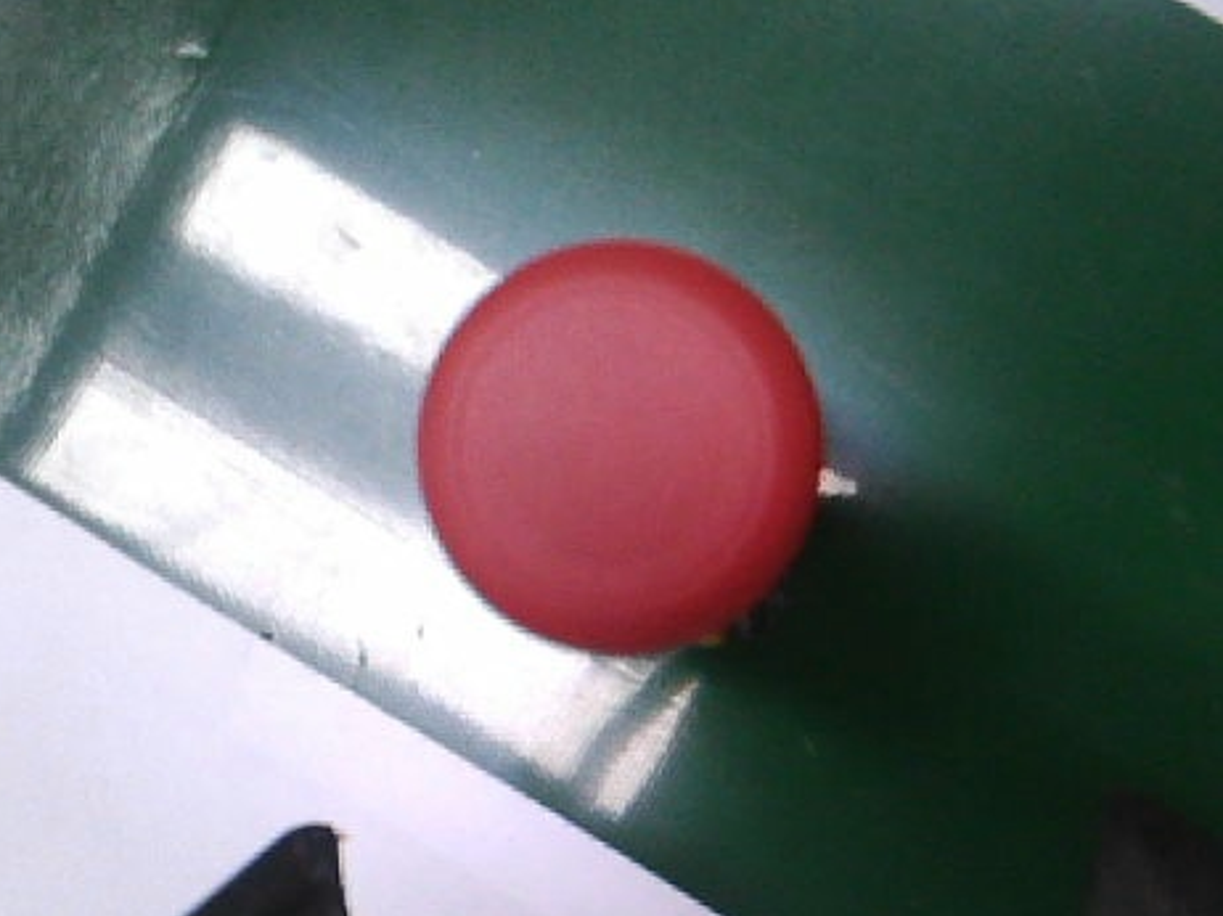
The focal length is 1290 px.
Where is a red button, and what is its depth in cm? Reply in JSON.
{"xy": [623, 414], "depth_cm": 10.1}
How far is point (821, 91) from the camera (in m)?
0.190
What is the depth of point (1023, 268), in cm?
18.8
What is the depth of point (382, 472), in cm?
19.7
